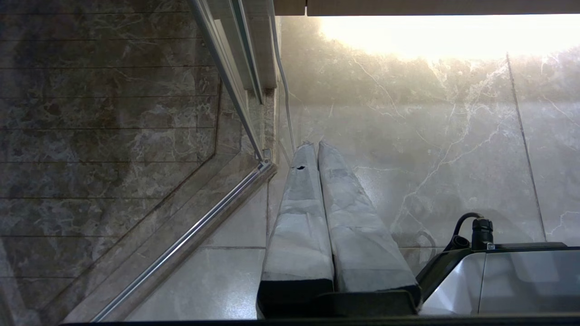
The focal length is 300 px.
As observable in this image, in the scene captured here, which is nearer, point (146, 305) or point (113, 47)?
point (146, 305)

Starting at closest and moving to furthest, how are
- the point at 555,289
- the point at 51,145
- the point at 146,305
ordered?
the point at 555,289
the point at 146,305
the point at 51,145

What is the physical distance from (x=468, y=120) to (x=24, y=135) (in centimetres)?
97.4

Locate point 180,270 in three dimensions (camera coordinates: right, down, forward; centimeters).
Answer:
(-20.8, 19.6, 57.7)

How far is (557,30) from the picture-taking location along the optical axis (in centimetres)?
72.3

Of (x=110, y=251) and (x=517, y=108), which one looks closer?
(x=110, y=251)

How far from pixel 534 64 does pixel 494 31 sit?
4.79 inches

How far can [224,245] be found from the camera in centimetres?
58.9

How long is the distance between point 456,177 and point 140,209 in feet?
2.165

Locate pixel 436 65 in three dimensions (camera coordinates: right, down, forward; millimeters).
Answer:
(357, -251, 701)

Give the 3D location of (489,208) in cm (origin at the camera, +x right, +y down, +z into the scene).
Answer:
(42.5, 8.0, 61.6)

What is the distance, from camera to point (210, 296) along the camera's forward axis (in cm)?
56.3

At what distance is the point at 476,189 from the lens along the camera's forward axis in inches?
24.63

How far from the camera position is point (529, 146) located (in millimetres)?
648

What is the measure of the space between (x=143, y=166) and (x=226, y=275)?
0.281 meters

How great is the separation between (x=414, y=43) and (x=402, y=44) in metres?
0.030

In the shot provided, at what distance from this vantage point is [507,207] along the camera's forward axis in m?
0.616

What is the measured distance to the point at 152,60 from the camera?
2.240ft

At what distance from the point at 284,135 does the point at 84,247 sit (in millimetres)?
456

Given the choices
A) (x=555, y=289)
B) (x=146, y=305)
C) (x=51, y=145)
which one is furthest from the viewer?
(x=51, y=145)

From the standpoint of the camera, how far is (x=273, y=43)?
509mm

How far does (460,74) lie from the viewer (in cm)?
69.4

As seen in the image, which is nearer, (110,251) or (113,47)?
(110,251)
